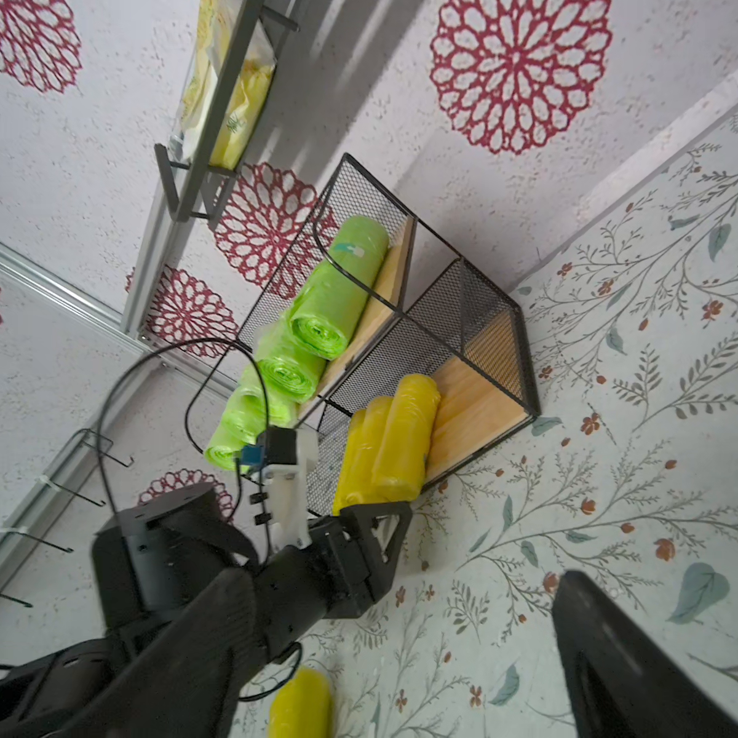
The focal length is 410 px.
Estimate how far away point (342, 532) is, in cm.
31.4
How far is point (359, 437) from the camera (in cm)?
52.9
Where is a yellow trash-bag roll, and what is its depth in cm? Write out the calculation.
Position in the image: (400, 465)
Endpoints: (384, 434), (430, 443)
Apparent size = sqrt((430 - 384)^2 + (443 - 434)^2) = 47 px
True size: about 5.1 cm
Depth = focal length * true size / apparent size = 410 * 5.1 / 47 = 44.5 cm
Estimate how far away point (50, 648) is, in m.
0.574
